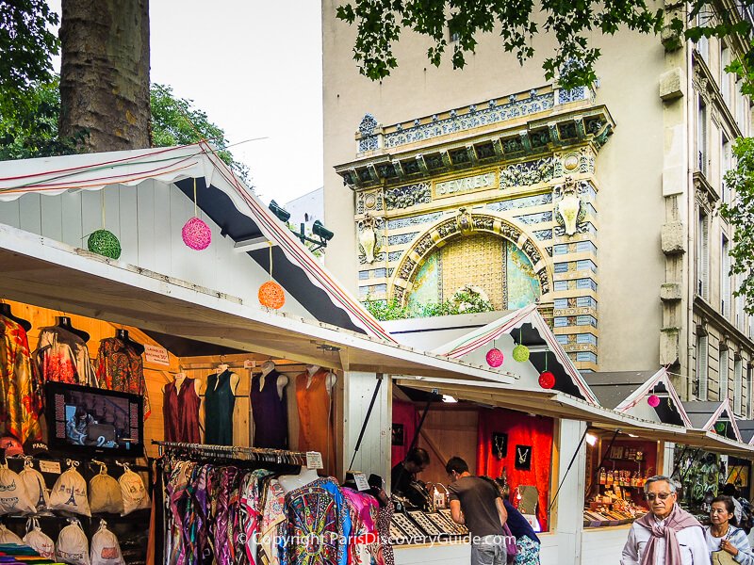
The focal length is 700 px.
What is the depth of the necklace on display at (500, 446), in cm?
1113.3
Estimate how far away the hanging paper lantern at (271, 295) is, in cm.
489.1
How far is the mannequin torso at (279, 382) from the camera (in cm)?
604.3
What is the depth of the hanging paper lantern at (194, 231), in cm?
441.4
